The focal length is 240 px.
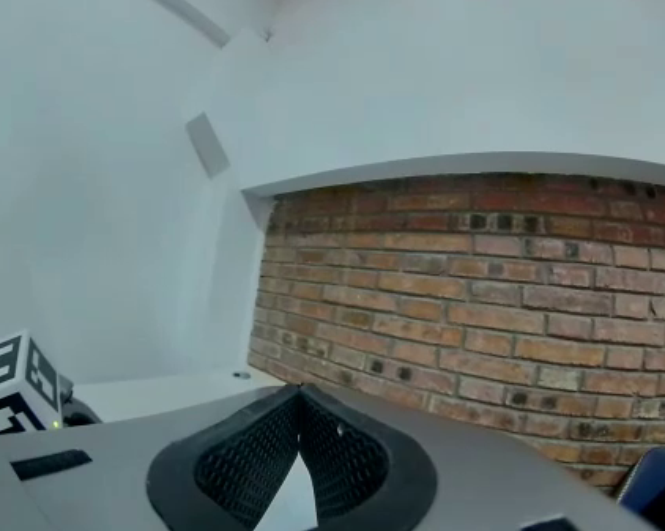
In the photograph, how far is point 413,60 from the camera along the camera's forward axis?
56.3 centimetres

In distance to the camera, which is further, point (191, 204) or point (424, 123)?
point (191, 204)

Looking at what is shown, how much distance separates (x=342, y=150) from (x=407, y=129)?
179 millimetres

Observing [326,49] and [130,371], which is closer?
[130,371]

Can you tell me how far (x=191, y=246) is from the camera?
0.813 m

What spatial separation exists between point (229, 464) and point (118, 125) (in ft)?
3.230

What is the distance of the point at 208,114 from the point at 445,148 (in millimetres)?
755

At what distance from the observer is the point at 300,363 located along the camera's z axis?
2.479 feet

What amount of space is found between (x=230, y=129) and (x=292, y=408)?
95.3 centimetres

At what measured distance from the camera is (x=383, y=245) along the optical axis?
694 mm

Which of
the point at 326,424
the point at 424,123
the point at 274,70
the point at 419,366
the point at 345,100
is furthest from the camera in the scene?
the point at 274,70

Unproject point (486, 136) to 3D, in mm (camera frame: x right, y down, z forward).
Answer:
(345, -280, 456)

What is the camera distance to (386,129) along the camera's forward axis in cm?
57.6

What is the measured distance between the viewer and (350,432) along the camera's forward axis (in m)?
0.075

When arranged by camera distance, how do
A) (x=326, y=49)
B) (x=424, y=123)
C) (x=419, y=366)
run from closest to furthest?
(x=424, y=123), (x=419, y=366), (x=326, y=49)

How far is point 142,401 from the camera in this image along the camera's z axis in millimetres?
424

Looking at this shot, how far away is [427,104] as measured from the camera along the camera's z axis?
20.84 inches

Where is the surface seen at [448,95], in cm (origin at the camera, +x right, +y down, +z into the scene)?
(30.0, -41.9, 50.6)

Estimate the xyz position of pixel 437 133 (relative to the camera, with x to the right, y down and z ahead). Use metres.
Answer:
(0.252, -0.307, 0.510)

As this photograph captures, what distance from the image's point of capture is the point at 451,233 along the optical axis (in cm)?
60.7

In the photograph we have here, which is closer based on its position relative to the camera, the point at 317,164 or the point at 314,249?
the point at 317,164

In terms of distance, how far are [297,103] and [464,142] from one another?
1.934ft

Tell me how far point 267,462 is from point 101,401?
2.036 ft
